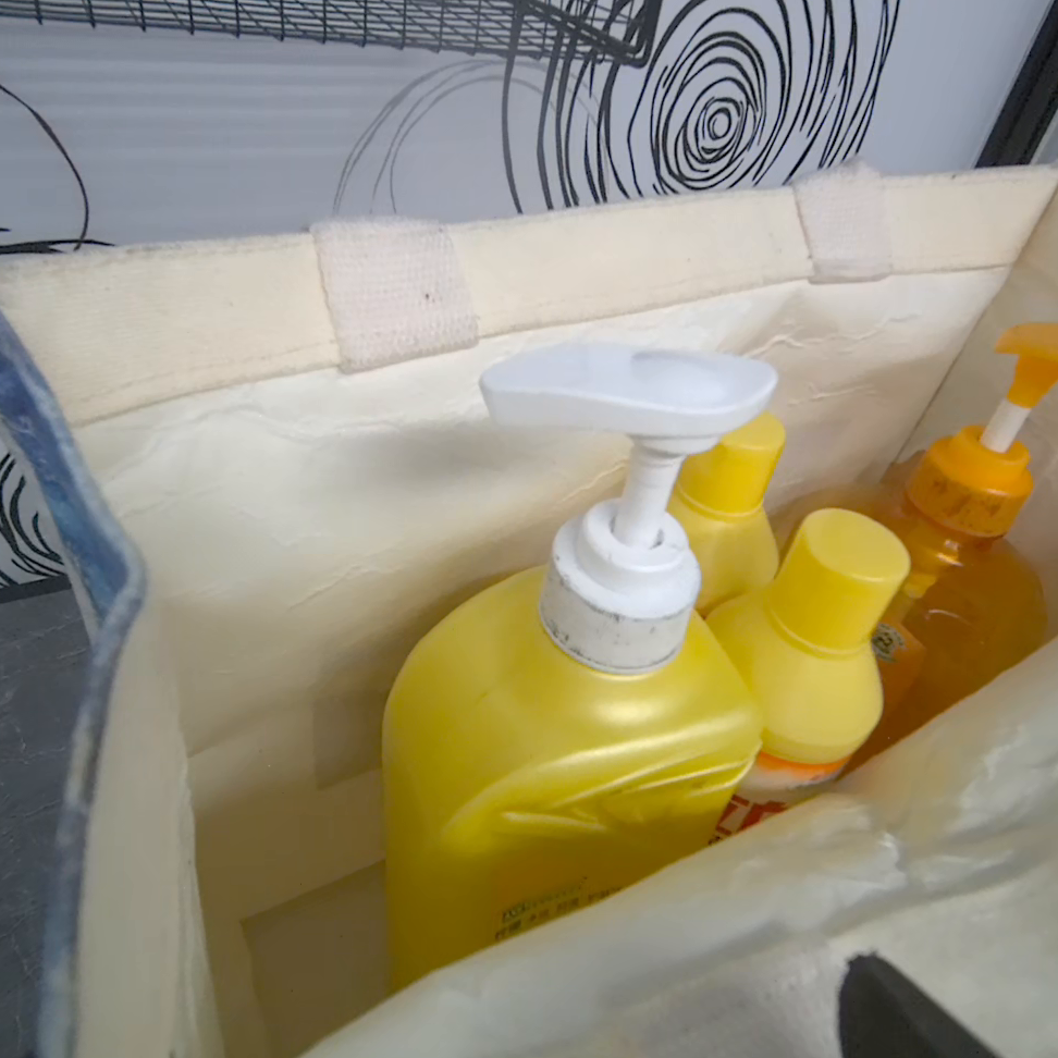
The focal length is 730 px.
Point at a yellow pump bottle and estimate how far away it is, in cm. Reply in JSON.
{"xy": [569, 710], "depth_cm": 16.8}
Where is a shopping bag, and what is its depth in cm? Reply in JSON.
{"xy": [280, 478], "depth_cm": 17.5}
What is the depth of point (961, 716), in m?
0.182
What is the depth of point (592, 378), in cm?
13.2
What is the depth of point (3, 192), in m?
0.375
